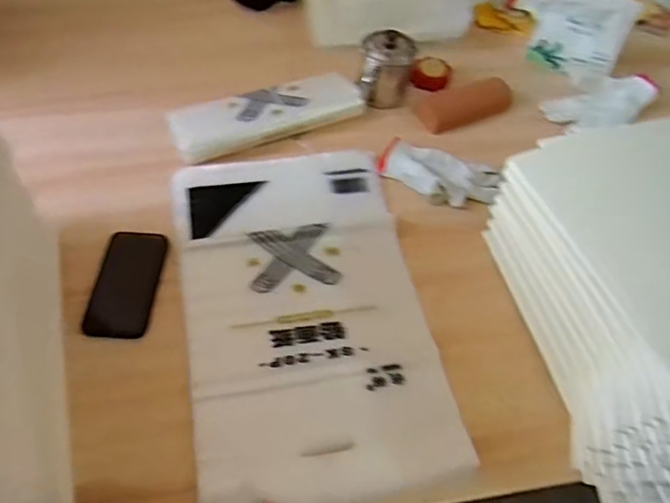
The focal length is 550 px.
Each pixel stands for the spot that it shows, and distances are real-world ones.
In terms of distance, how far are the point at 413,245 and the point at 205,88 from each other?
0.539 meters

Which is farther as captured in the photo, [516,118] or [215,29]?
[215,29]

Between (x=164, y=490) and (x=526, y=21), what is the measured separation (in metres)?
0.964

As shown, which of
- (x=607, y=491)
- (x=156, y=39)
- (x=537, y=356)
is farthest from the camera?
(x=156, y=39)

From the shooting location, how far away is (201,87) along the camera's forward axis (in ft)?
3.368

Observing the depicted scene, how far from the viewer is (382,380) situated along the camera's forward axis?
61.8 centimetres

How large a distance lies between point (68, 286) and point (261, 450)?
30.9cm

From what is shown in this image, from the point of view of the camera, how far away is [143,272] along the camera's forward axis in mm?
674

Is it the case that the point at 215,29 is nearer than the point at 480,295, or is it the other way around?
the point at 480,295

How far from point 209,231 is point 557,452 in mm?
481

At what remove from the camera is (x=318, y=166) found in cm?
79.1

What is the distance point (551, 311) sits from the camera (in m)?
0.633

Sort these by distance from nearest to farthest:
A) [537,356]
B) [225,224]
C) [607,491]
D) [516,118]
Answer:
1. [607,491]
2. [537,356]
3. [225,224]
4. [516,118]

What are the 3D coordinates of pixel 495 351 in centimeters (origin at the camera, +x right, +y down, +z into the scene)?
(19.0, 11.8, 66.0)

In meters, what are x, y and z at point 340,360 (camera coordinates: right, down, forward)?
(0.006, 0.125, 0.630)

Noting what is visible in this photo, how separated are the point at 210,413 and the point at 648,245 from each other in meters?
0.589

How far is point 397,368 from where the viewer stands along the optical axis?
0.628m

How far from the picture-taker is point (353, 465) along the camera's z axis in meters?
0.567

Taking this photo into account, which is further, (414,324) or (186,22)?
(186,22)

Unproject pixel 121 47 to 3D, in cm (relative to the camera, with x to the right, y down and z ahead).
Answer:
(-40.2, -38.2, 100.7)

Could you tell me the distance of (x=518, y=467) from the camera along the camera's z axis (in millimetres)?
586

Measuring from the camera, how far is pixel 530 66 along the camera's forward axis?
94.6 centimetres

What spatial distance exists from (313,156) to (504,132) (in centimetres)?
31.3
